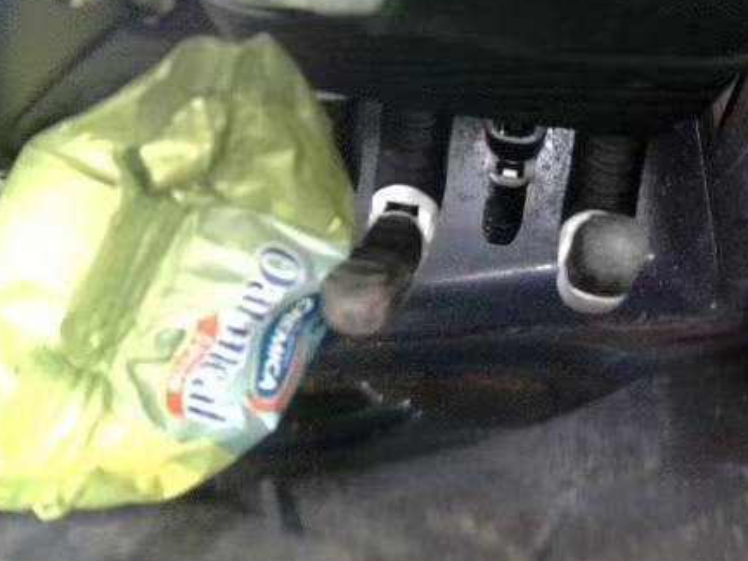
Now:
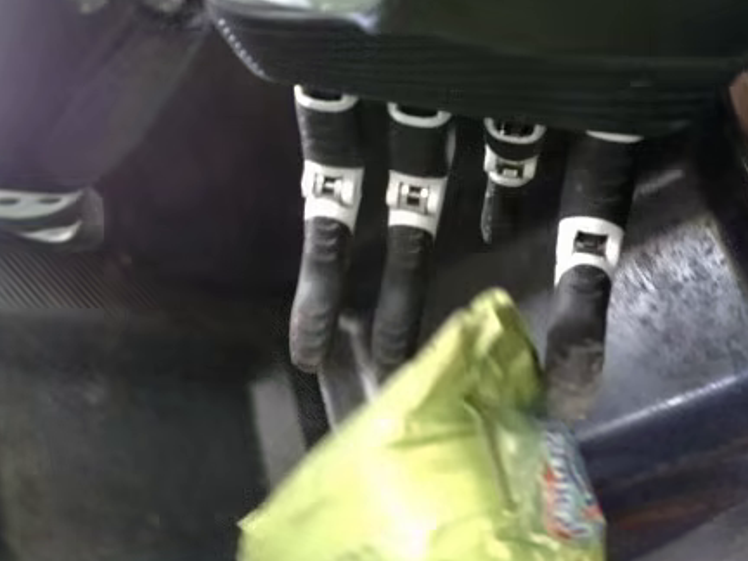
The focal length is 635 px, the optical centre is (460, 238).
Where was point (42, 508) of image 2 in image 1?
out of view
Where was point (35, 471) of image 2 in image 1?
out of view
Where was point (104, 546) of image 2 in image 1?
out of view
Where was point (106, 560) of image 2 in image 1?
out of view
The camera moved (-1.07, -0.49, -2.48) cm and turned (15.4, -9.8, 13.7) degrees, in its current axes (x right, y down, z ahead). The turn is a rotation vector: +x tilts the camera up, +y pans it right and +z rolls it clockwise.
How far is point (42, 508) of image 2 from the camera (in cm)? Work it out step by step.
In image 1: out of view, so can't triangulate
Depth ≈ 22.3 cm
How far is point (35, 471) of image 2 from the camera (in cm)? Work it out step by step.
In image 1: out of view, so can't triangulate
Depth ≈ 22.8 cm
